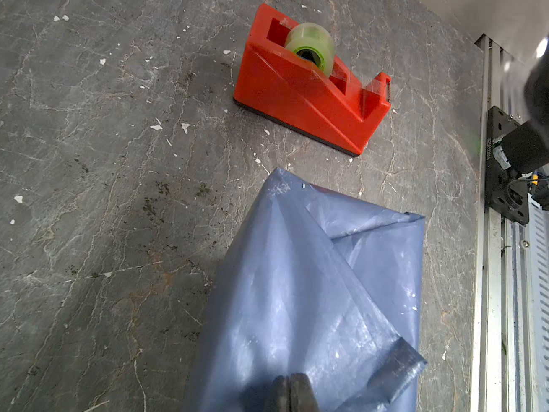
Let me know the length of the red tape dispenser. Reply in plain English. Answer: Somewhere around 14.1cm.
Tell me how far into the scene the red tape dispenser sits, measured from the camera. Reply in plain English. Answer: Looks like 26.9cm.
